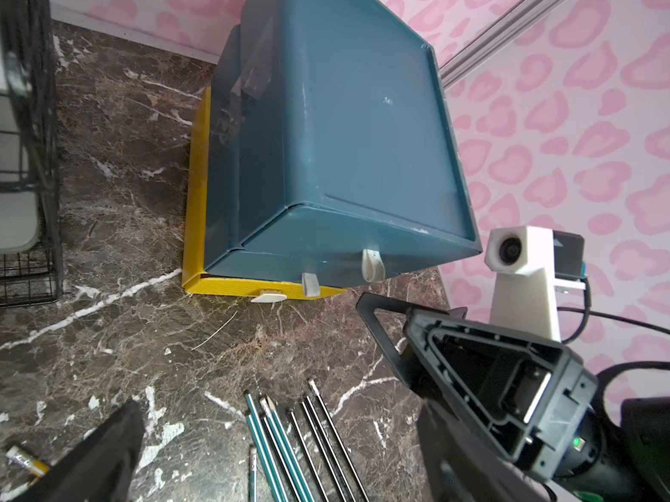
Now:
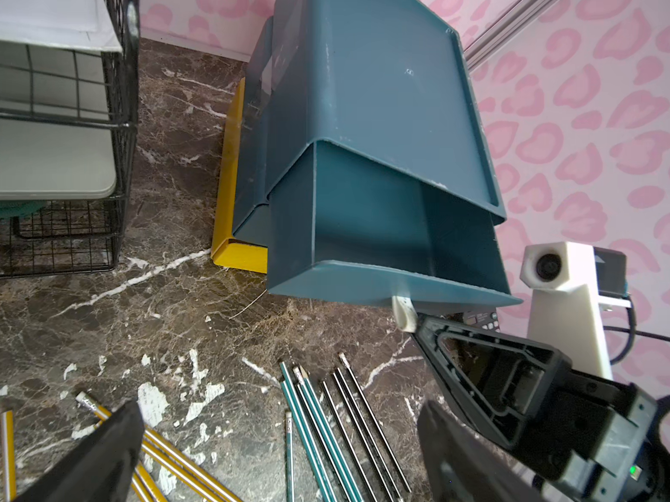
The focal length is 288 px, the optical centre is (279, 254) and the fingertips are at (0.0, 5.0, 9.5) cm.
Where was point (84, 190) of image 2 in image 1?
out of view
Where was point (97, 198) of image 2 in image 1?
[13, 252]
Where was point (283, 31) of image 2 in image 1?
[252, 50]
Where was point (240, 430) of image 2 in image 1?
[200, 472]
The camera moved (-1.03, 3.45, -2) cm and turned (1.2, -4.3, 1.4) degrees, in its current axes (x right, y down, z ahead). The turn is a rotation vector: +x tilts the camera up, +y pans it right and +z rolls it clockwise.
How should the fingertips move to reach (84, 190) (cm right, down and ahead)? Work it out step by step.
In image 1: out of view, so can't triangulate
Depth ~ 15.3 cm
Right of the camera ~ -10.4 cm
Down from the camera ~ -3.2 cm
Offset = (right, down, depth) - fingertips = (-10.4, -3.2, 15.3) - (0.0, 5.0, 9.5) = (-10.4, -8.2, 5.8) cm
Would closing now pinch that exact spot? no
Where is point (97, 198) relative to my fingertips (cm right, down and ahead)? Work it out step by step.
In image 1: (13, 252)
Lens distortion: small
Corrected for the turn = (13, 252) rotated by (-1.2, 4.3, -1.4) degrees = (51, 264)
Shift in y = 264 - 198 = 66 px
Pixels from centre = 264 - 254 = 10 px
Depth = (focal length * move down - pixels from centre * move ahead) / shift = (288 * 3.45 - 10 * (-2)) / 66 = (993.6 - (-20)) / 66 = 1013.6 / 66 = 15.4 cm
Right of the camera ~ -9.8 cm
Down from the camera ~ -2.8 cm
Offset = (right, down, depth) - fingertips = (-9.8, -2.8, 15.4) - (0.0, 5.0, 9.5) = (-9.8, -7.8, 5.9) cm
Would closing now pinch that exact spot? no
